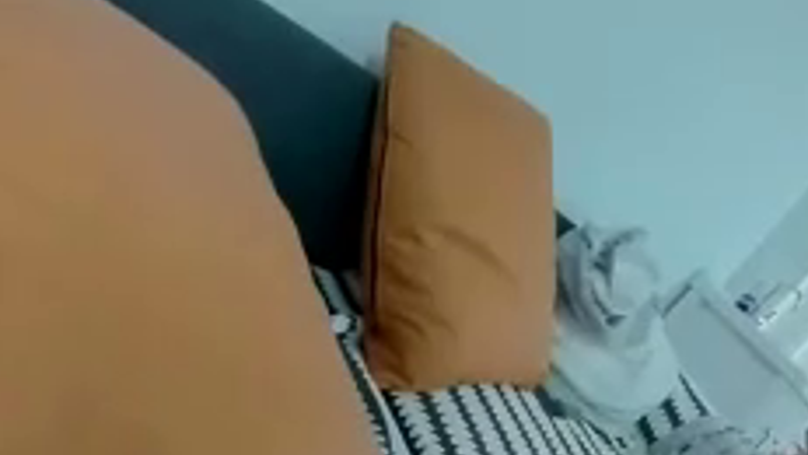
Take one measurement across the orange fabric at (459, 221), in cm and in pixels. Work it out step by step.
True size ≈ 48.7 cm
Opposite edges: (459, 61), (459, 383)
Size in the image = 383 - 61 = 322 px
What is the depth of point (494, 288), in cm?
75.5
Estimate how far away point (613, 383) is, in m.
0.988
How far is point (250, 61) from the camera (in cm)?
69.6
